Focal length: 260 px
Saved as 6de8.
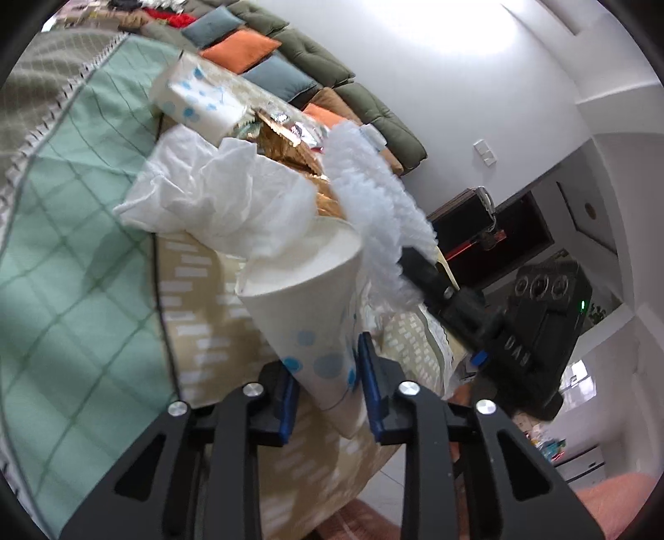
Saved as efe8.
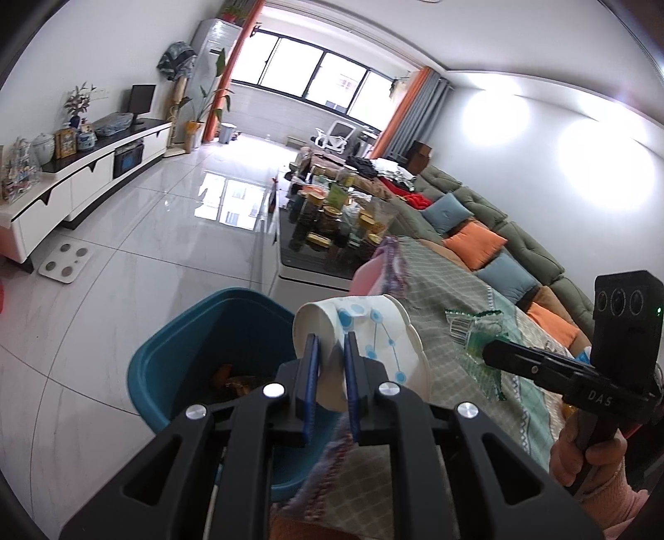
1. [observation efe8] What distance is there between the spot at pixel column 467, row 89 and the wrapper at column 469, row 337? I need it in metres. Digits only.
4.095
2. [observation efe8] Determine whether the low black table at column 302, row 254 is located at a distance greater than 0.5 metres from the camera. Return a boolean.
true
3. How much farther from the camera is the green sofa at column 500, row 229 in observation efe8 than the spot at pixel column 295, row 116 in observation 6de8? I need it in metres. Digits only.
1.532
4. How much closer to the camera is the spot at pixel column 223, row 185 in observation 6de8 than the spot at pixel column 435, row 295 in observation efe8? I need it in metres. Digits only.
0.237
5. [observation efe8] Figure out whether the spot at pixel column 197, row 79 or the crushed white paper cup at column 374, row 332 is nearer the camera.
crushed white paper cup at column 374, row 332
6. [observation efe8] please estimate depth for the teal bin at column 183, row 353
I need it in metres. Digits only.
0.241
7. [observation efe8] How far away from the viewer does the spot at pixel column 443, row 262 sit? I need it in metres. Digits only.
0.465
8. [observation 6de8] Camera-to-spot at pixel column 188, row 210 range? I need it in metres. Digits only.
0.084
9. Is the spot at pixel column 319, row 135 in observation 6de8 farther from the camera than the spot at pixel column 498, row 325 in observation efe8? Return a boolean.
true
